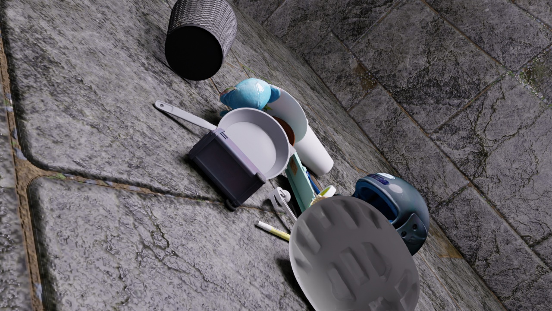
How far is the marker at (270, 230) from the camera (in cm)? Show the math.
Edge pixels: (255, 222), (289, 238)
Physical size parallel to the image plane: about 8.6 cm
Size in the image = sqrt((289 - 255)^2 + (238 - 222)^2) = 38 px
Focal length: about 400 px
Distance = focal length * physical size / size in the image = 400 * 8.6 / 38 = 90.5 cm
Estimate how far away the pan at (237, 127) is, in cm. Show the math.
Edge pixels: (157, 101), (275, 177)
Physical size parallel to the image plane: about 34.8 cm
Size in the image = sqrt((275 - 157)^2 + (177 - 101)^2) = 140 px
Distance = focal length * physical size / size in the image = 400 * 34.8 / 140 = 99.4 cm
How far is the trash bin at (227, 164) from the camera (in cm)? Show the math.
Edge pixels: (200, 139), (250, 196)
Physical size parallel to the image plane: about 16.5 cm
Size in the image = sqrt((250 - 200)^2 + (196 - 139)^2) = 76 px
Distance = focal length * physical size / size in the image = 400 * 16.5 / 76 = 86.8 cm
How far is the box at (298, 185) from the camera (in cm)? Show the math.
Edge pixels: (290, 157), (309, 206)
Physical size parallel to the image plane: about 14.8 cm
Size in the image = sqrt((309 - 290)^2 + (206 - 157)^2) = 53 px
Distance = focal length * physical size / size in the image = 400 * 14.8 / 53 = 111.7 cm
